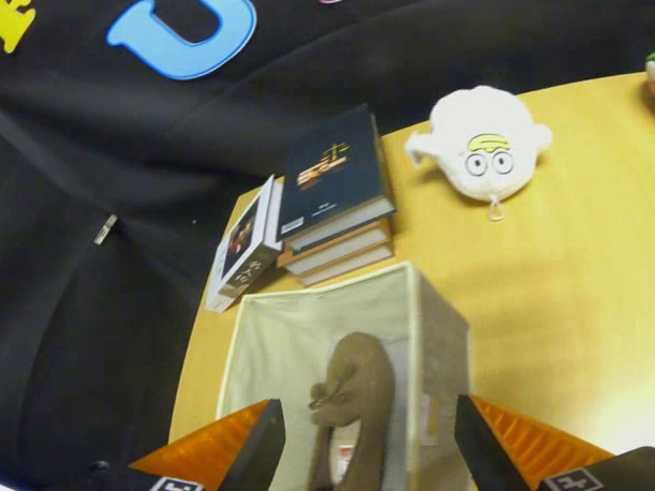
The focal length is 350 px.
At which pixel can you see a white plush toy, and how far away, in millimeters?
(481, 144), 399 millimeters

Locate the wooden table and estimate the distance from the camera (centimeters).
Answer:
[597, 294], 29.4 centimeters

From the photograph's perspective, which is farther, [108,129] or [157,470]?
[108,129]

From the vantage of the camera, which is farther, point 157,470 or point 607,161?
point 607,161

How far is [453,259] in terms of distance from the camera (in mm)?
447

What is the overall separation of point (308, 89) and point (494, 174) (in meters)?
0.511

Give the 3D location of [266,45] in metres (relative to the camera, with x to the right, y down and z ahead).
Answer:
(-0.145, -0.492, 0.634)

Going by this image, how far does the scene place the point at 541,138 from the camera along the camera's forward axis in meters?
0.385

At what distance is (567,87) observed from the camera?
50.7 centimetres

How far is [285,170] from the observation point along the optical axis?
61.0cm

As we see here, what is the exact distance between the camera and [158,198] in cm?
101.9

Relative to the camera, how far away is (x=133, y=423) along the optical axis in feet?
2.771

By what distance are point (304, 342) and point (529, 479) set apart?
371 mm

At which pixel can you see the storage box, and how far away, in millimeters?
(442,401), 233 millimeters

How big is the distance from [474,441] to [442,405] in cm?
13.9

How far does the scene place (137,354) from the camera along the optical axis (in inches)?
37.91

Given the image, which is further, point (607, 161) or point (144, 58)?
point (144, 58)

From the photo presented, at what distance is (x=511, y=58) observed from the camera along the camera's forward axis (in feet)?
1.878

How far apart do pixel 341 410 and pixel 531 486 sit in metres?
0.315

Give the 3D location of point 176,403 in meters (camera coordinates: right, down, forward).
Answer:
(-0.338, 0.379, 0.637)
